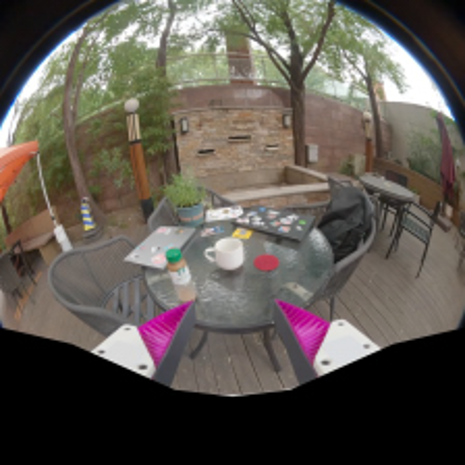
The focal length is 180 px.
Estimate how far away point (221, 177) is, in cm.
372.0
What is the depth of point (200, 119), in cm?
307.9
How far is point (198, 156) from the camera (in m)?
3.44
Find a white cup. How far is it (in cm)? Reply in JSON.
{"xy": [227, 258], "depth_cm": 60.4}
